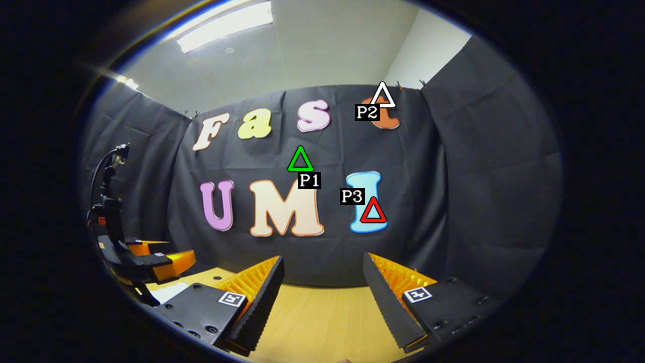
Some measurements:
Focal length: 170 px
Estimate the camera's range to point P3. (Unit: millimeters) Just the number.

682

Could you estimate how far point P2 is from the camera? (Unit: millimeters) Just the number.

795

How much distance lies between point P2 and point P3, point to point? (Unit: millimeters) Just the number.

793

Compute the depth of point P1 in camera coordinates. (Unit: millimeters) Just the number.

772

